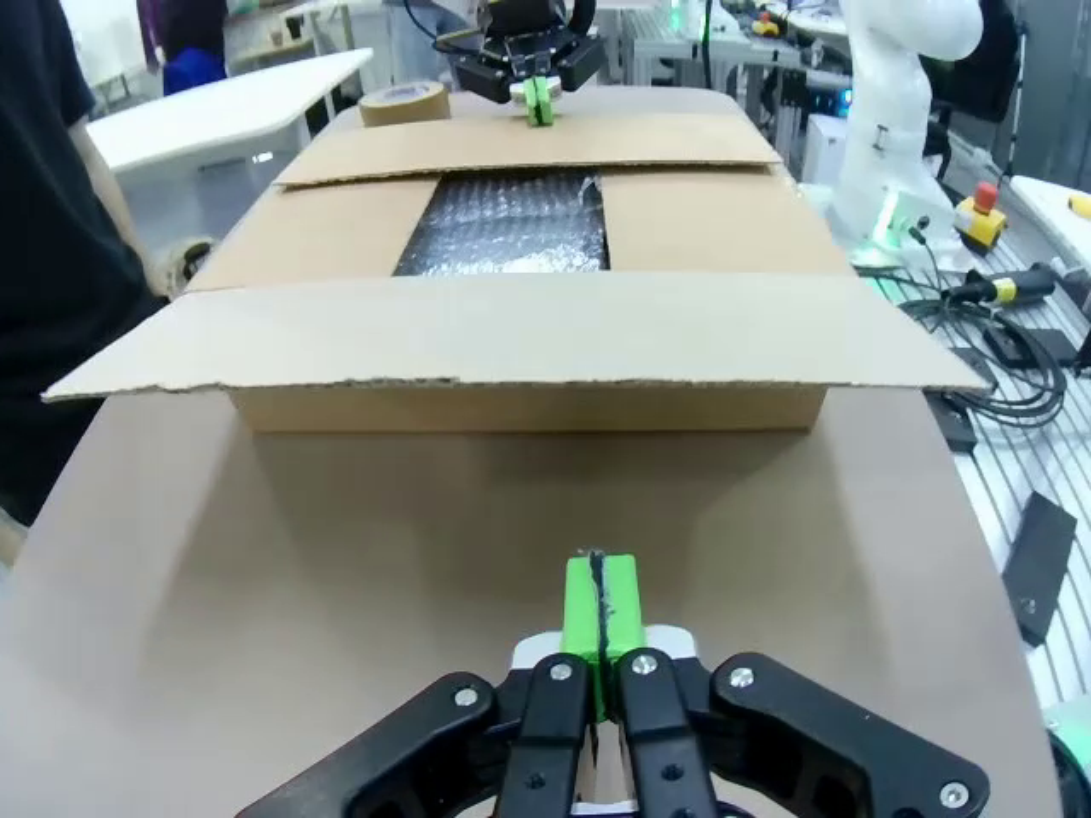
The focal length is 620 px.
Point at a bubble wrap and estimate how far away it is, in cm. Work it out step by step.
Location: (513, 222)
Endpoints: (416, 228), (602, 220)
Apparent span = sqrt((602 - 416)**2 + (228 - 220)**2) = 186 px
True span ~ 10.4 cm
Distance from the camera = focal length * true span / apparent span = 620 * 10.4 / 186 = 34.7 cm
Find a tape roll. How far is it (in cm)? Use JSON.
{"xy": [421, 101], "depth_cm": 71.3}
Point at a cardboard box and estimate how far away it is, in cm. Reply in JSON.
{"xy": [728, 311], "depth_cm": 22.6}
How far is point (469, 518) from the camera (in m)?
0.314
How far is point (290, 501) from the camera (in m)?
0.327
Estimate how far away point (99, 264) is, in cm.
51.7
